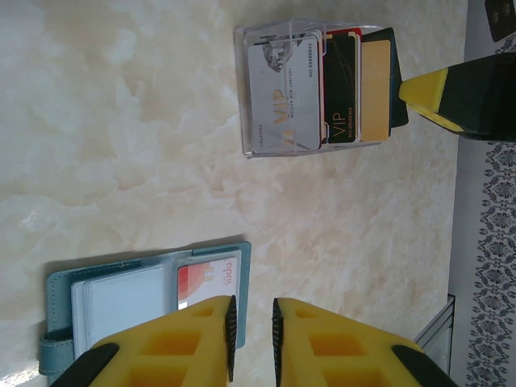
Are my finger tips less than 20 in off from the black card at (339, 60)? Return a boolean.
true
